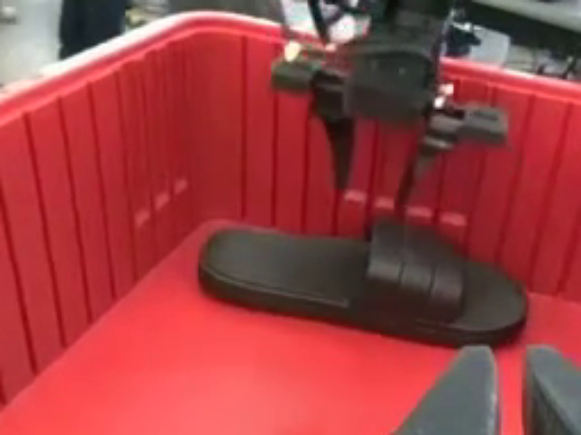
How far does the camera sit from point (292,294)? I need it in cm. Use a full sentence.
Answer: In this image, the depth of point (292,294) is roughly 59.3 cm.
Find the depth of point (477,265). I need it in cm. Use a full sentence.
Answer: The distance from the camera to point (477,265) is 63.4 cm.
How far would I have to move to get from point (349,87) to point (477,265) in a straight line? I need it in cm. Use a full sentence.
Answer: Measured in 3D, the distance from point (349,87) to point (477,265) is 23.2 cm.
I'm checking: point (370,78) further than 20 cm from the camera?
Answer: yes
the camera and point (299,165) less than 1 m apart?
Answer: yes
